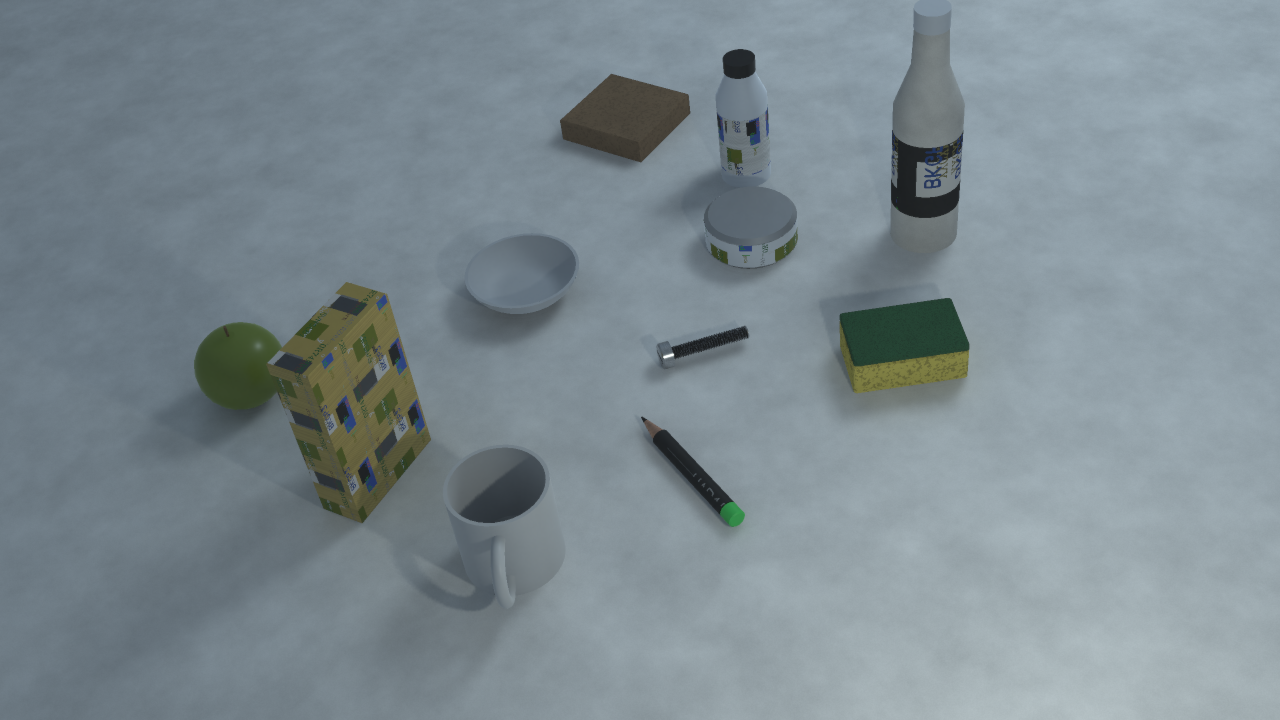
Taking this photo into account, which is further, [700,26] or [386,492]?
[700,26]

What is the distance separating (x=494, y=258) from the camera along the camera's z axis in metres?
1.30

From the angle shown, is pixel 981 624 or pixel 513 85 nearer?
pixel 981 624

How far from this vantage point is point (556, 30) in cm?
162.3

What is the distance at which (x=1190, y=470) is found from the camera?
1058 millimetres

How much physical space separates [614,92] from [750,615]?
663 millimetres

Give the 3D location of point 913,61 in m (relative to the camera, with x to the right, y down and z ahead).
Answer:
(0.225, -0.246, 1.163)

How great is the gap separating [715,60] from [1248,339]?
0.65m

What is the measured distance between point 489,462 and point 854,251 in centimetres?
42.4

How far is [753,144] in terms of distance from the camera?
52.58 inches

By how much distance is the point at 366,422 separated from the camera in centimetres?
107.5

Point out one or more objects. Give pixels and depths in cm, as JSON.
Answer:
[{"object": "marker", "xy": [695, 475], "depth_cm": 108.8}]

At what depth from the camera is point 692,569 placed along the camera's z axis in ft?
3.41

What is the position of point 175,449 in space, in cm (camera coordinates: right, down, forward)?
(-39.1, 7.5, 119.0)

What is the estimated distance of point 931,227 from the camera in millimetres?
1251

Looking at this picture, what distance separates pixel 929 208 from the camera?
1236mm

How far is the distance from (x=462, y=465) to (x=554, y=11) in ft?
2.59

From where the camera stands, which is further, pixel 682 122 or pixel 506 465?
pixel 682 122
